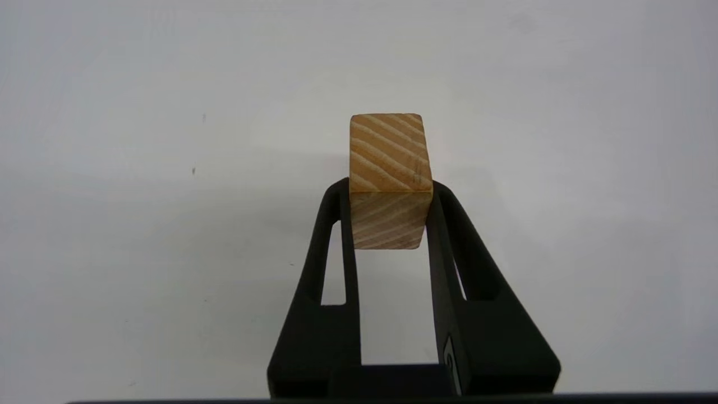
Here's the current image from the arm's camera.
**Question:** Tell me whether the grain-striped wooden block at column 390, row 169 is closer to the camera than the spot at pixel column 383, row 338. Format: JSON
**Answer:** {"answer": true}

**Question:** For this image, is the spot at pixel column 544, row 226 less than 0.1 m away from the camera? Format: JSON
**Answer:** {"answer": false}

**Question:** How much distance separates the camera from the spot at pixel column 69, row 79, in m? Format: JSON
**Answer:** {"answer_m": 0.194}

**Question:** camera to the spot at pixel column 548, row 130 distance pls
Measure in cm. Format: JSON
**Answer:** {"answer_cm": 20.8}

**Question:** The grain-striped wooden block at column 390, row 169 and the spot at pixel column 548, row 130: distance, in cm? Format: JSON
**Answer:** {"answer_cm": 13.6}

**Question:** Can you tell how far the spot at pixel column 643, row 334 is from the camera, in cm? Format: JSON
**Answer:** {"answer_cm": 21.3}

